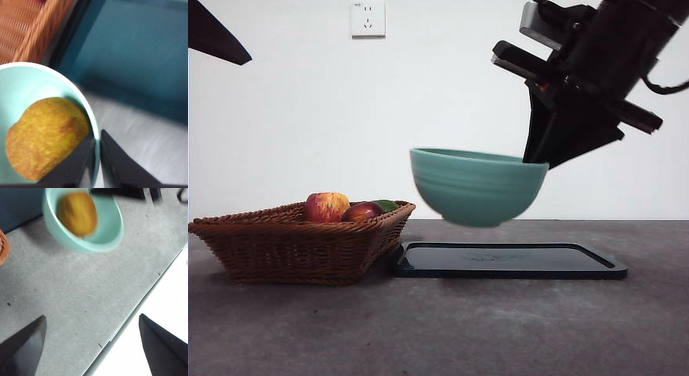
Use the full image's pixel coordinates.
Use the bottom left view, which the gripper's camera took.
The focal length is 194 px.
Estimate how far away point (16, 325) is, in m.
0.284
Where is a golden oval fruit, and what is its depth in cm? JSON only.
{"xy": [77, 213], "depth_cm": 30.4}
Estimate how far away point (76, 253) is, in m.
0.371
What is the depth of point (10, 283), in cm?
30.0
